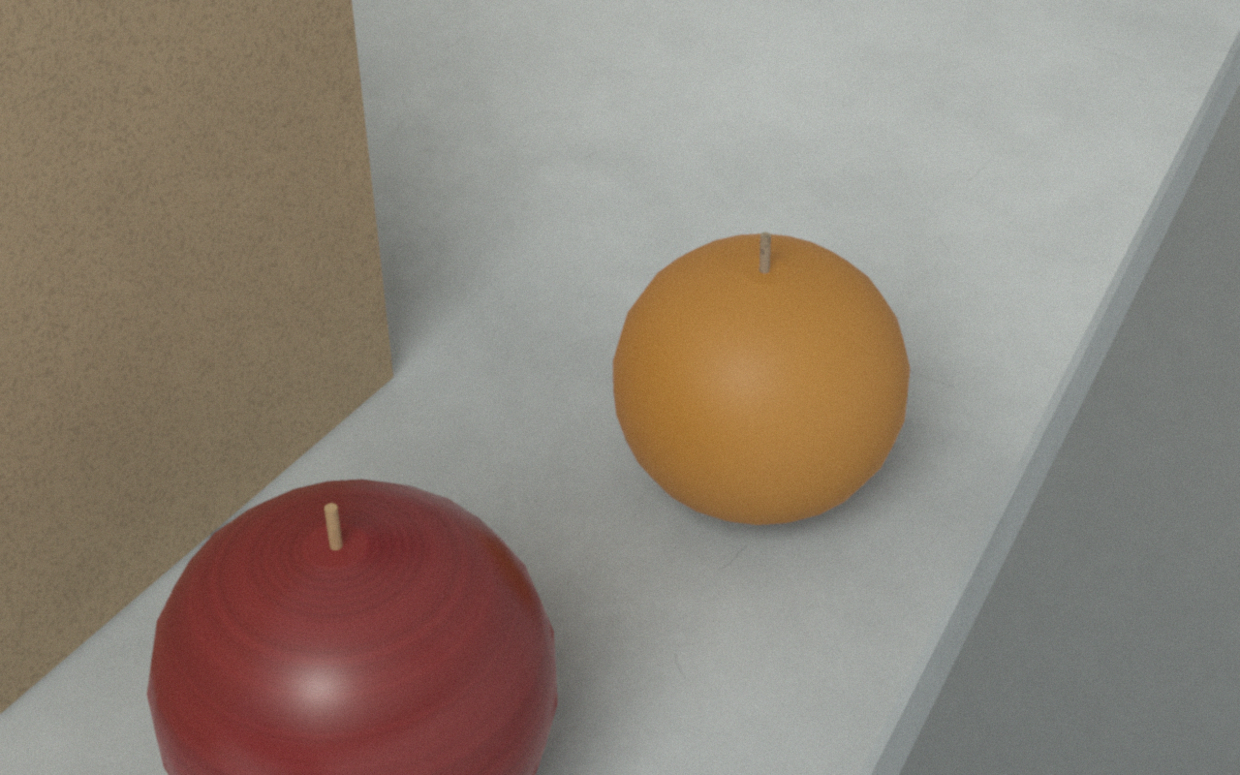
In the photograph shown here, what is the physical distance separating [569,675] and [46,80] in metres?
0.18

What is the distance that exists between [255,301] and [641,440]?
0.324 ft

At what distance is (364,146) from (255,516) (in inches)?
5.05

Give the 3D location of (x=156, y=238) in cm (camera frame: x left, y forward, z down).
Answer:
(10.3, 46.4, -3.3)

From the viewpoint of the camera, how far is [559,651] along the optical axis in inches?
19.33

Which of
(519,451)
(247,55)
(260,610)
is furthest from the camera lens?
(519,451)

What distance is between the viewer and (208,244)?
0.48 meters

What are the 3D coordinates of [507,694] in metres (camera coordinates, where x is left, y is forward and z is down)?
(0.022, 0.408, 0.060)

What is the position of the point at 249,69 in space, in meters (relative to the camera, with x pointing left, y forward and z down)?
(0.083, 0.470, -0.072)

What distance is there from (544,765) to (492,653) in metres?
0.07

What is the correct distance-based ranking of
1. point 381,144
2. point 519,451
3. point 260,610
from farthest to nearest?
point 381,144, point 519,451, point 260,610

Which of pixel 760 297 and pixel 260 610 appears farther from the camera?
pixel 760 297

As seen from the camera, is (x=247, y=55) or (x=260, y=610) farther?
(x=247, y=55)

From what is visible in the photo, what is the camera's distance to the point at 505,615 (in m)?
0.41

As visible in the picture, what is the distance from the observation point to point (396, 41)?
2.305 ft

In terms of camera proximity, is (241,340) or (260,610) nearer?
(260,610)

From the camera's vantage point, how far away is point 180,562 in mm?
515

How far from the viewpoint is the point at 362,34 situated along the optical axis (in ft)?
2.32

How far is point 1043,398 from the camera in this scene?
55.8cm

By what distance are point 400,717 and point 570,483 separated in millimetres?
148

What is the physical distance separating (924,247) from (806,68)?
0.10m

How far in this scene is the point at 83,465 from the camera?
0.47 meters

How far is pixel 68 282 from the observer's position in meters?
0.45
